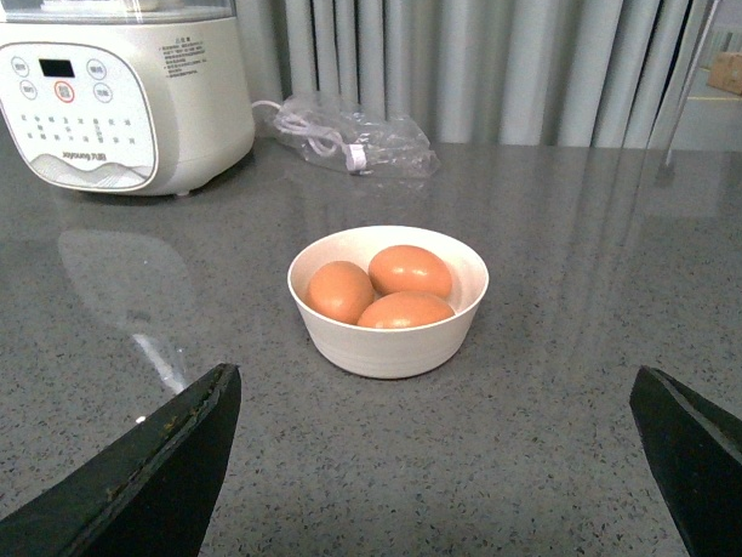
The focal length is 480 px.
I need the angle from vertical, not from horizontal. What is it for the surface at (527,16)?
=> ~5 degrees
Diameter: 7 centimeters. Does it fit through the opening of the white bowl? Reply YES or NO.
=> YES
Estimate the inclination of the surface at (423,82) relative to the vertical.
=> ~2 degrees
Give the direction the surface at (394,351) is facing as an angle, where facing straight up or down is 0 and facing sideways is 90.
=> ~73 degrees
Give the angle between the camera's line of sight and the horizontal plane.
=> ~31 degrees
